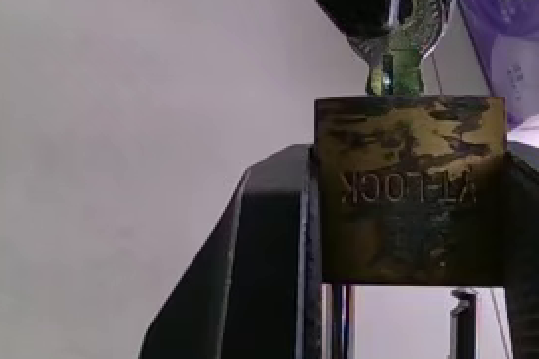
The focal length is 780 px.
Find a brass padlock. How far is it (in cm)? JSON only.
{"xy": [411, 186], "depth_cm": 9.5}
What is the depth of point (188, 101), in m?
0.21
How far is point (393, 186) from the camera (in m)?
0.10
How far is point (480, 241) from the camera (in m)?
0.09
